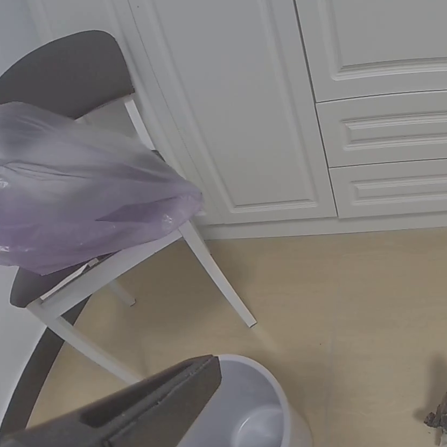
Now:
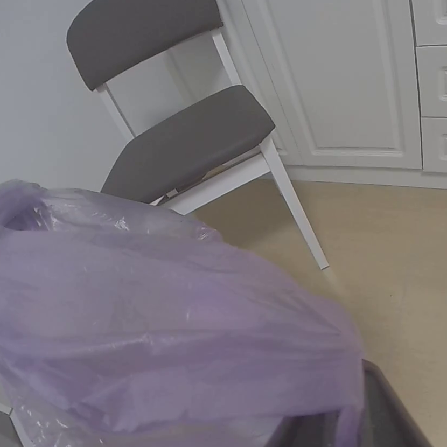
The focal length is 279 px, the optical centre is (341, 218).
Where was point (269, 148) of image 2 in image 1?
[178, 215]
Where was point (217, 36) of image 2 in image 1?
[129, 102]
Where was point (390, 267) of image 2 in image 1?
[317, 316]
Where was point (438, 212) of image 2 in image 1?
[358, 255]
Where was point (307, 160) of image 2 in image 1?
[227, 219]
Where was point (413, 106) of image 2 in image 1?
[319, 159]
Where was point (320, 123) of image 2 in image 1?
[234, 182]
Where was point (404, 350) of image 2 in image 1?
[341, 396]
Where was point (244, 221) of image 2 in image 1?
[170, 286]
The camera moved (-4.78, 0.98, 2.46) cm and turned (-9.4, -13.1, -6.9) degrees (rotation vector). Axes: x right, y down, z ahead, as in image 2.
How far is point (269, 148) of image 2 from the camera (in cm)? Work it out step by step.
In image 1: (178, 215)
Lens distortion: too large to triangulate
Depth by eye ~ 48.2 cm
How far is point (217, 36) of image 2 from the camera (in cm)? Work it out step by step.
In image 1: (129, 102)
Lens distortion: too large to triangulate
Depth by eye ~ 60.3 cm
